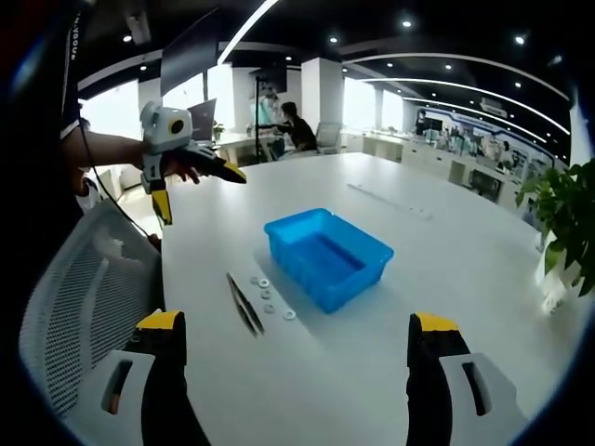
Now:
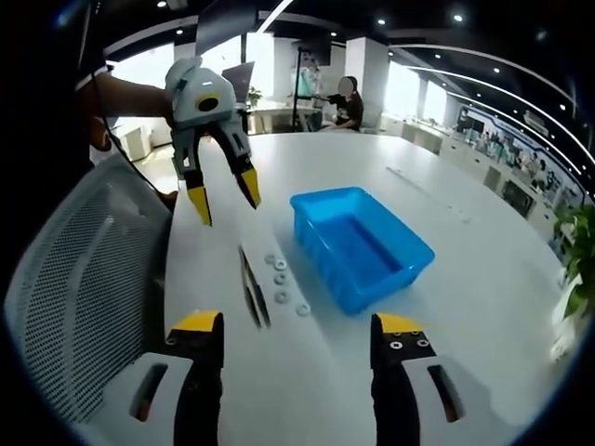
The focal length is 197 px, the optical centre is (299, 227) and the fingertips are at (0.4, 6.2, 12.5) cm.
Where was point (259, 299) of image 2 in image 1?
[251, 313]
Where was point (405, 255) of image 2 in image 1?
[368, 256]
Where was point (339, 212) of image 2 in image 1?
[308, 232]
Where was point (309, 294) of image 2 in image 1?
[292, 302]
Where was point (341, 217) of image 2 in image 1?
[311, 236]
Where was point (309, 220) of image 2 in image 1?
[283, 243]
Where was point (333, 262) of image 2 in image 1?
[308, 273]
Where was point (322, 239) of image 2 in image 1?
[296, 255]
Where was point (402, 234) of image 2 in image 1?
[363, 240]
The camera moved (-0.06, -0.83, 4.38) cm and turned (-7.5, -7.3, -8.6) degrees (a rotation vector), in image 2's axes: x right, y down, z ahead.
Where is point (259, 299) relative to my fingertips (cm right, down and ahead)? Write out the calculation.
In image 1: (251, 313)
Lens distortion: too large to triangulate
Depth ~ 19.7 cm
Right of the camera ~ -4.3 cm
Down from the camera ~ 7.8 cm
Offset = (right, down, depth) - fingertips = (-4.3, 7.8, 19.7) - (0.4, 6.2, 12.5) = (-4.7, 1.6, 7.2) cm
Would closing now pinch that exact spot? no
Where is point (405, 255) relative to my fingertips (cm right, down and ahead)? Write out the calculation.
In image 1: (368, 256)
Lens distortion: too large to triangulate
Depth ~ 22.7 cm
Right of the camera ~ 13.8 cm
Down from the camera ~ 3.6 cm
Offset = (right, down, depth) - fingertips = (13.8, 3.6, 22.7) - (0.4, 6.2, 12.5) = (13.4, -2.6, 10.2) cm
Would closing now pinch that exact spot? no
